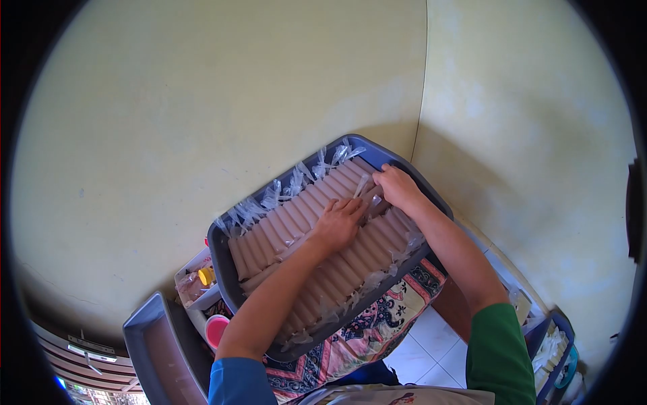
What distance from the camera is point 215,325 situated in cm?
38.1

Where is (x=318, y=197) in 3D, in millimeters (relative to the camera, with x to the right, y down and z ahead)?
(-20, -34, 525)

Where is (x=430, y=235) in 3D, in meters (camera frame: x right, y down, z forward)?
(0.196, 0.047, 0.354)

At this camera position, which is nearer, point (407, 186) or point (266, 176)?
point (407, 186)

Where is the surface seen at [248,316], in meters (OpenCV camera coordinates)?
(-0.121, 0.163, 0.272)

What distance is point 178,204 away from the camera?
366 mm

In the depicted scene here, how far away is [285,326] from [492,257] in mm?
944

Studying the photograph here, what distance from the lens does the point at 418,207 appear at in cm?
37.5

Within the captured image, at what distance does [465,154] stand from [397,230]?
1.709 ft

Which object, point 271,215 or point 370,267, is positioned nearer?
point 370,267

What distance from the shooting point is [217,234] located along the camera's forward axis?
1.480ft

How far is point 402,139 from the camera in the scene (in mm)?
791

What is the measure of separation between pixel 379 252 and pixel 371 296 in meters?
0.118

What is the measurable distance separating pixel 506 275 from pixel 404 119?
87.7 centimetres

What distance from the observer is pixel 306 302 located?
0.386m

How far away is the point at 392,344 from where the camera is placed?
0.433 metres

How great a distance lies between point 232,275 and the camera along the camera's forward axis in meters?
0.417

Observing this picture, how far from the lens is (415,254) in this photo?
36.4 cm

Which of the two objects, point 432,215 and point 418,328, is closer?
point 432,215

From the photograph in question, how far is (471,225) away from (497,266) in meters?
0.251

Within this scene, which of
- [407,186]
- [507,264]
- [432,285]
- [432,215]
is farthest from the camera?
[507,264]

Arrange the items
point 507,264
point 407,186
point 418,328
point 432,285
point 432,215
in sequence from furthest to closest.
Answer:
point 418,328, point 507,264, point 432,285, point 407,186, point 432,215

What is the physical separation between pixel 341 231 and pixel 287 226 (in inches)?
5.74
